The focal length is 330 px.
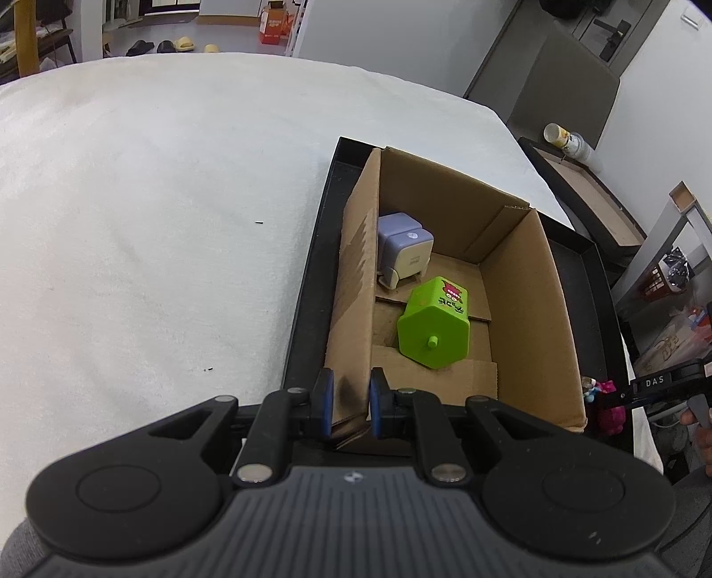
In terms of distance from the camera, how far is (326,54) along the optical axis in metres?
1.306

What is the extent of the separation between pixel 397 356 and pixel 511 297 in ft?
0.384

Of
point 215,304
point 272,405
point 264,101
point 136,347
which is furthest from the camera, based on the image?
point 264,101

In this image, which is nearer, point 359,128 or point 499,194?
point 499,194

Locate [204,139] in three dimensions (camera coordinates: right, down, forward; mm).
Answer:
(-176, -189, 336)

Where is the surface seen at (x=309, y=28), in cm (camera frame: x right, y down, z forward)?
(-20.2, -127.8, 117.5)

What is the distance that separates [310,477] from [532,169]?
0.696m

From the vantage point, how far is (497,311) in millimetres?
285

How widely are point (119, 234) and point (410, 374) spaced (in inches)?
10.91

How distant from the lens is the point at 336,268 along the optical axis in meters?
0.279

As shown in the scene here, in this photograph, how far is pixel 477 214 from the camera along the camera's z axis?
0.275m

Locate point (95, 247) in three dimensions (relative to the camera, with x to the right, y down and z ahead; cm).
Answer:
(-22.6, -4.5, 22.6)

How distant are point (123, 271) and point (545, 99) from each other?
3.356 ft

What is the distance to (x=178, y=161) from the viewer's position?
12.02 inches

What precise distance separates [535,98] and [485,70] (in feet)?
2.974

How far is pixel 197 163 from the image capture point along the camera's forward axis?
1.020 feet

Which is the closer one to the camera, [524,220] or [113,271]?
[113,271]

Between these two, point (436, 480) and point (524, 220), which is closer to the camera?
point (436, 480)

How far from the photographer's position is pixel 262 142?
359 millimetres

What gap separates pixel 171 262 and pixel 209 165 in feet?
0.442

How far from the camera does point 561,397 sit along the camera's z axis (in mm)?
187

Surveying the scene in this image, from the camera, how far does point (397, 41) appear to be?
4.102ft

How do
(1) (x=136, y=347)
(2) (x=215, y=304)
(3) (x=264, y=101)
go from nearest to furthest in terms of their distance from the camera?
(1) (x=136, y=347) → (2) (x=215, y=304) → (3) (x=264, y=101)
